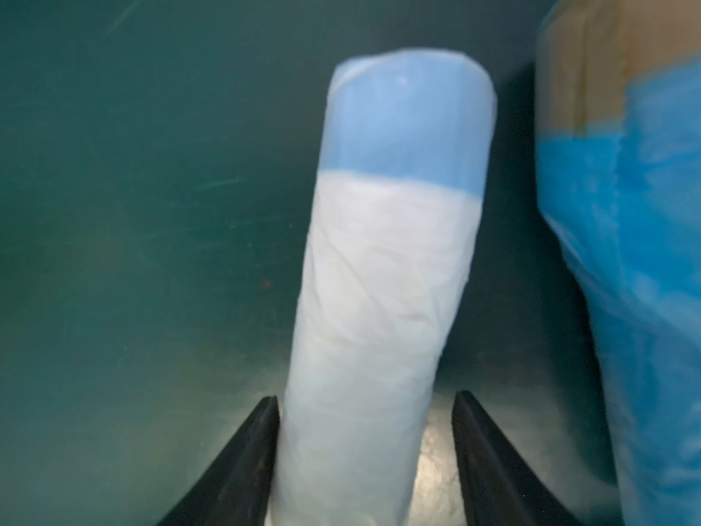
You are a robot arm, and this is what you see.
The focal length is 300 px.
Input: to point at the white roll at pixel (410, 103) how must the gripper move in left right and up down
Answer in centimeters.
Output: right 0.8 centimetres; up 8.6 centimetres
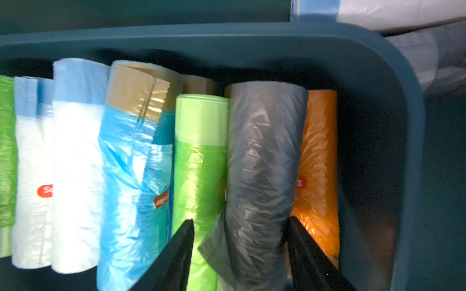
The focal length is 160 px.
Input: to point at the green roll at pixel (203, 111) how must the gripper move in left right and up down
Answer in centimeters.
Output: left 2.3 centimetres; up 5.8 centimetres
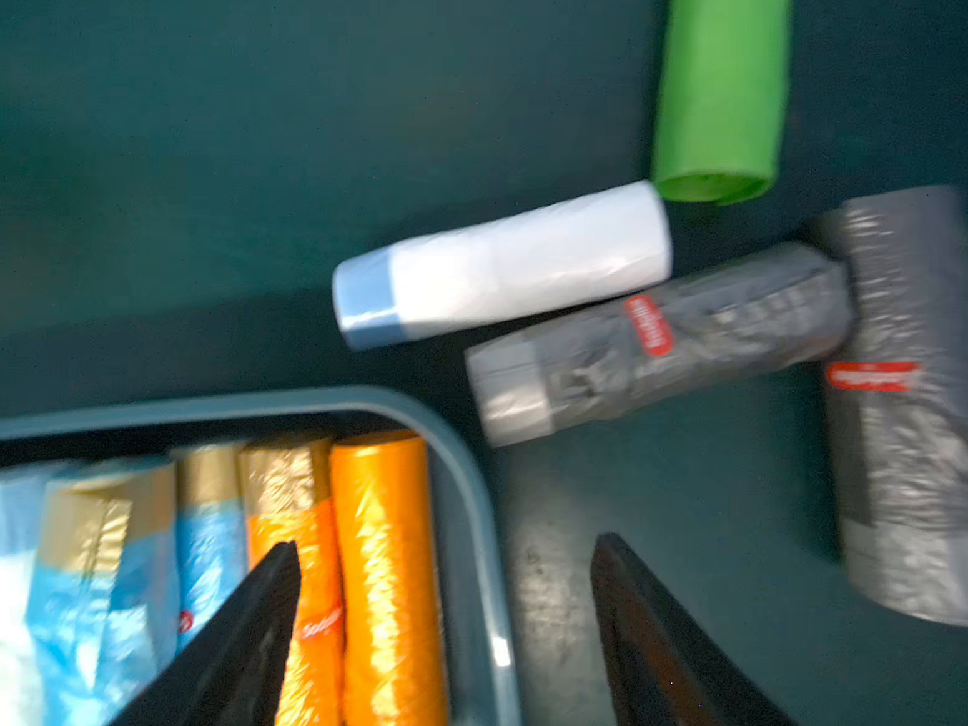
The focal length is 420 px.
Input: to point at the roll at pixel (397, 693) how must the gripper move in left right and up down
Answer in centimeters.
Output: left 1.8 centimetres; down 12.7 centimetres
